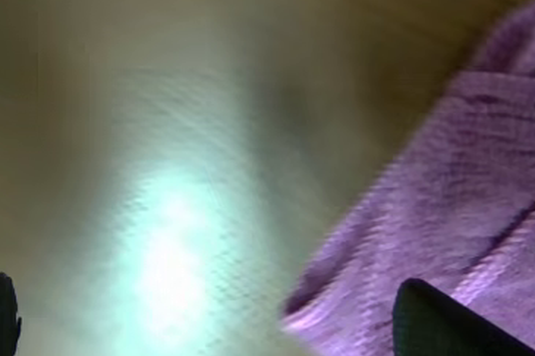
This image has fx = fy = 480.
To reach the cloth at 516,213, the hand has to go right.
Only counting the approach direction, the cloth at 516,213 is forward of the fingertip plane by 4.4 cm.
